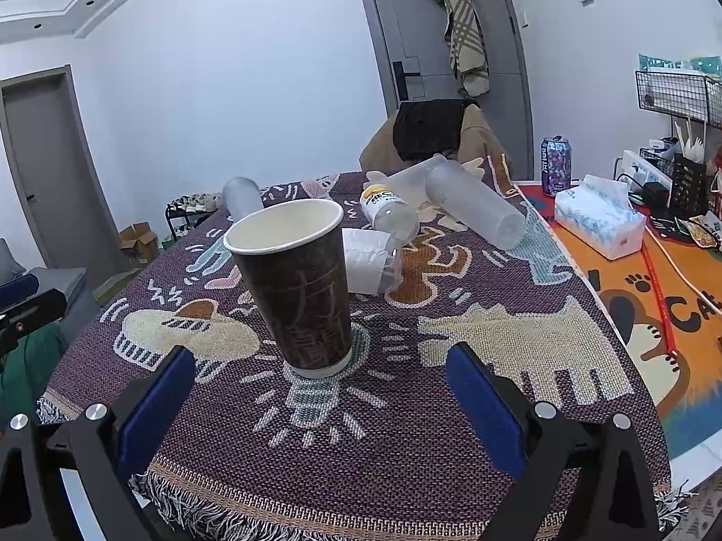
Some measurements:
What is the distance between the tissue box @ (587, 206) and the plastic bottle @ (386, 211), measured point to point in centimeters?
The tissue box @ (587, 206) and the plastic bottle @ (386, 211) sit about 30.3 cm from each other.
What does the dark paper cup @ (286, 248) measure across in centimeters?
The real-world width of the dark paper cup @ (286, 248) is close to 6.9 cm.
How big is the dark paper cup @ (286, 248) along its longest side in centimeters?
Judging from the image, the dark paper cup @ (286, 248) is about 14.1 cm long.
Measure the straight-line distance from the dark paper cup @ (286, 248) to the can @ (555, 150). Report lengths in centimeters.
The 3D distance between the dark paper cup @ (286, 248) and the can @ (555, 150) comes to 55.2 cm.
